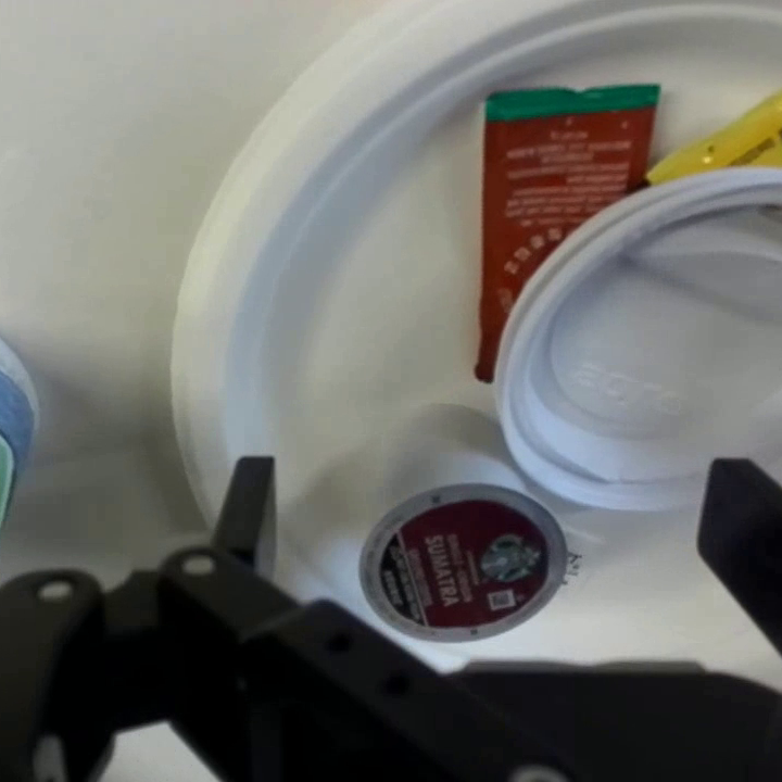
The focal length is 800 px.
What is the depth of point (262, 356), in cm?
19.9
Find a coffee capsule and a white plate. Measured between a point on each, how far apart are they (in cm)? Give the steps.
Coffee capsule: at (467, 563), depth ≈ 19.0 cm
White plate: at (223, 315), depth ≈ 18.4 cm
Difference across the image ≈ 8.2 cm
Depth difference = 19.0 - 18.4 = 0.6 cm
Straight-line distance = sqrt(difference across the image^2 + depth difference^2) = sqrt(8.2^2 + 0.6^2) = 8.2 cm
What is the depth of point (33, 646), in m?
0.096
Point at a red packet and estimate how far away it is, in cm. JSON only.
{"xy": [559, 185], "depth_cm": 17.6}
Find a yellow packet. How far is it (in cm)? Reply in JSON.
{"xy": [755, 141], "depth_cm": 17.1}
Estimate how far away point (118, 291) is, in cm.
19.5
